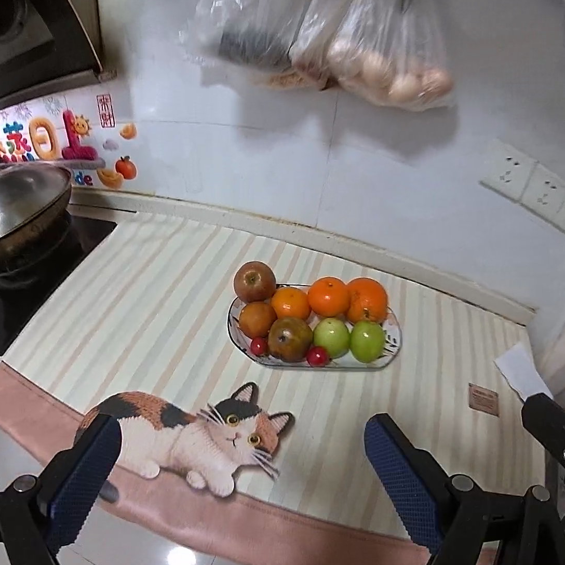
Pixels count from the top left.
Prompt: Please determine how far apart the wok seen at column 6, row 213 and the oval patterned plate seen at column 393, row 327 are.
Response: I'd say 72.3 centimeters.

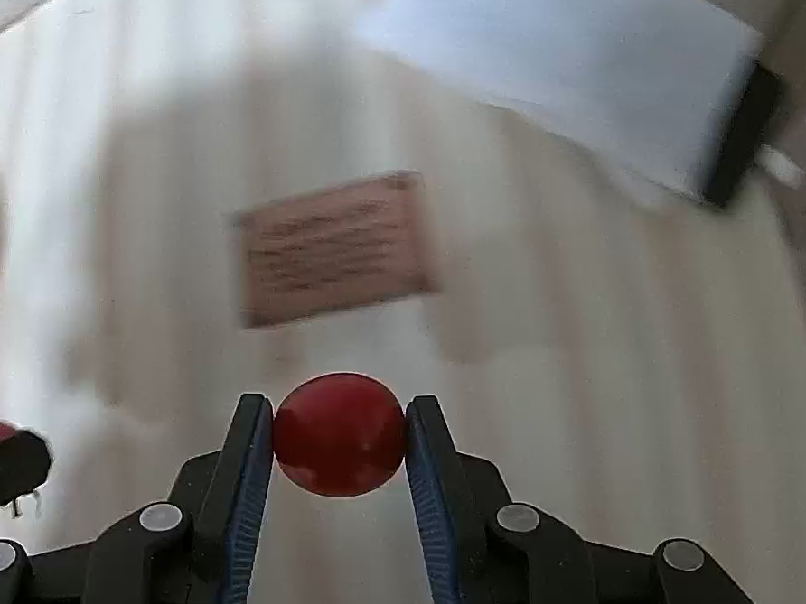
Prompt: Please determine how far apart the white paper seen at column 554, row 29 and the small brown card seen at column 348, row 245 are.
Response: I'd say 11.8 centimeters.

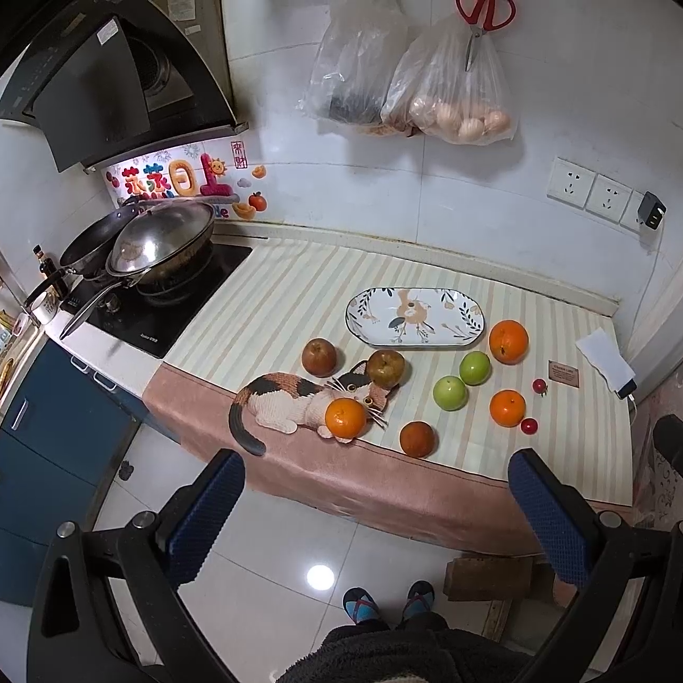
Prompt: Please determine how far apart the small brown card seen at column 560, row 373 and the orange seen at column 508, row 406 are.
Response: I'd say 18.9 centimeters.

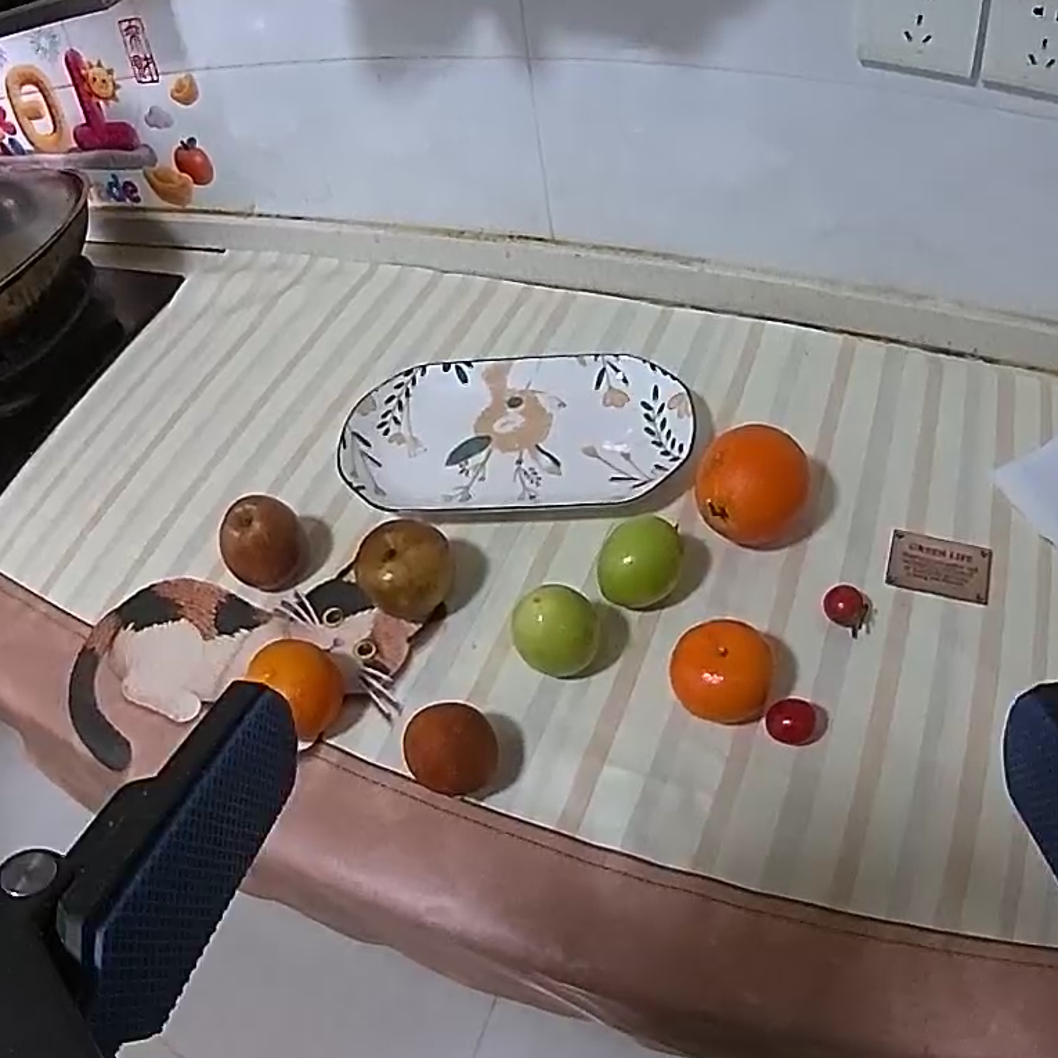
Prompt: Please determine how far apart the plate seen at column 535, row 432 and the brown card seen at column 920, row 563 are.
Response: I'd say 30.9 centimeters.

